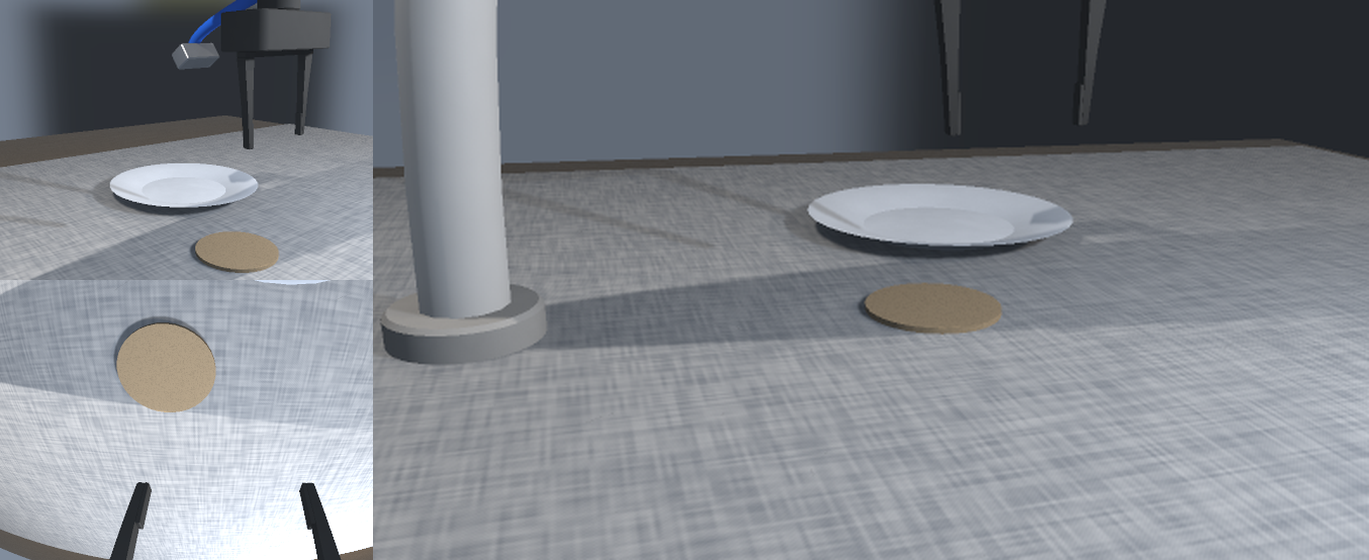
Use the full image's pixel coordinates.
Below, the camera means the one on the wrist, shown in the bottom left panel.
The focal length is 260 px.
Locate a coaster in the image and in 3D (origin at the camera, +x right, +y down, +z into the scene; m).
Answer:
(166, 367), at (-0.019, -0.046, 0.224)

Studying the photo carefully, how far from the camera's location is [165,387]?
0.238m

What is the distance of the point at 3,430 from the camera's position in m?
0.314

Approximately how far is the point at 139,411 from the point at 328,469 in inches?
10.17

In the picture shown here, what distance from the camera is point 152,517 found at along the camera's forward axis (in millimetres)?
411

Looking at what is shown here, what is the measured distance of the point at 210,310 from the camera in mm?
191

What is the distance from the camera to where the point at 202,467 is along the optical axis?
314 millimetres

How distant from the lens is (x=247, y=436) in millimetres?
276

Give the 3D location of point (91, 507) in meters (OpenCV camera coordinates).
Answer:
(-0.169, 0.153, 0.413)

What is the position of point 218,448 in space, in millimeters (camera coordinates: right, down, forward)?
(37, 33, 290)

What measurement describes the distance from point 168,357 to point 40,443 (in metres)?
0.231

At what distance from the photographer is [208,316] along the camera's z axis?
0.636 ft

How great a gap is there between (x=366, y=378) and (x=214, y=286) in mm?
180

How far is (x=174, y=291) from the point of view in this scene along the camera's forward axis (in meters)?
0.183

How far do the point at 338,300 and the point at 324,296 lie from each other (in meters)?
0.013
